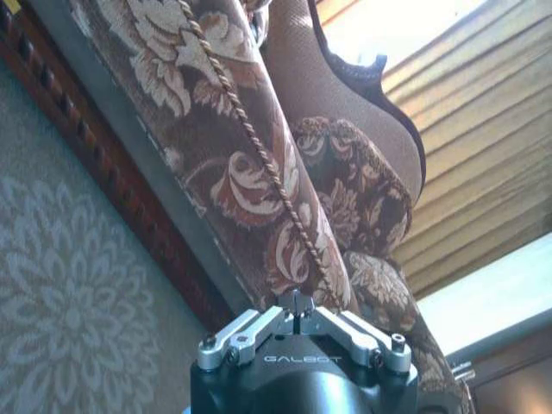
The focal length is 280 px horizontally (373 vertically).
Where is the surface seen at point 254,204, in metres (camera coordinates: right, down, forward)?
(-0.050, -0.007, 0.552)

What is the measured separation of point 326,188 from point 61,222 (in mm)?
934

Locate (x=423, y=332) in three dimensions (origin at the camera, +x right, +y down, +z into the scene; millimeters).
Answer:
(638, 411, 1239)

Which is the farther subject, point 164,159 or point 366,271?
point 366,271

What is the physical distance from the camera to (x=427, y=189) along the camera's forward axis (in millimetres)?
2443

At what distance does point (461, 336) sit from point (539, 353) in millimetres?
462

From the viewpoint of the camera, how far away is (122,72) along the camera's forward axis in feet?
1.409

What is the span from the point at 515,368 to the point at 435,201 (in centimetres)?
108.3

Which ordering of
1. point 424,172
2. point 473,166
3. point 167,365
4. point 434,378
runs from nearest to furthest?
point 167,365 < point 434,378 < point 424,172 < point 473,166

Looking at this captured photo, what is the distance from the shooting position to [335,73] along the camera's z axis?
4.686 ft

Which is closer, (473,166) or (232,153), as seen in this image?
(232,153)

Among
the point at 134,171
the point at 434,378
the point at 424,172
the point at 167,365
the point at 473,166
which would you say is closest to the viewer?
the point at 134,171

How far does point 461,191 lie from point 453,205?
0.115m

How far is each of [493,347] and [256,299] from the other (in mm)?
2138

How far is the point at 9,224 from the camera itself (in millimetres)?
467

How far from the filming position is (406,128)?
1.634 m

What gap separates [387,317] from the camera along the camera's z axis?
3.737ft

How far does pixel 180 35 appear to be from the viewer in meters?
0.425

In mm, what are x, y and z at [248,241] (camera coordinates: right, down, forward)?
(-65, 50, 577)

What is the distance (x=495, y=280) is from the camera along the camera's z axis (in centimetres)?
230.3

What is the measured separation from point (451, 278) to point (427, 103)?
4.870ft

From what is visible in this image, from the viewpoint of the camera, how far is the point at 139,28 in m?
0.407
